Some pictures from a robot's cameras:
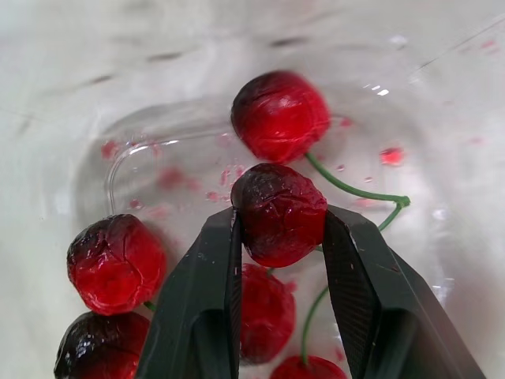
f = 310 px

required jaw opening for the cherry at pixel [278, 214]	26 millimeters
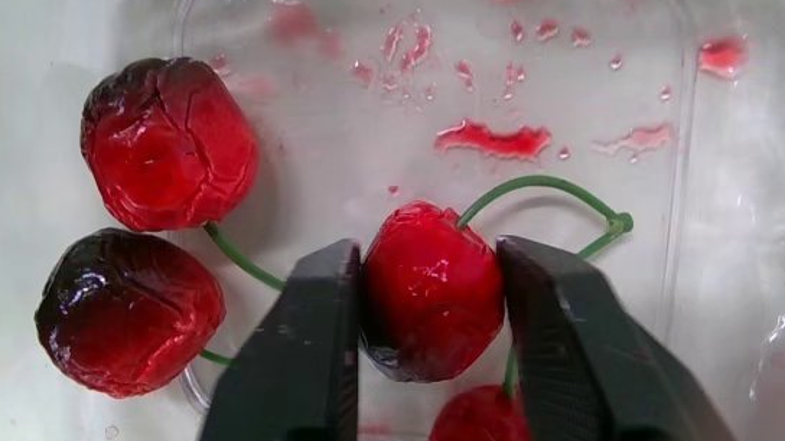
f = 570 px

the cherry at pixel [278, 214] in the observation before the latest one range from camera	85 millimeters
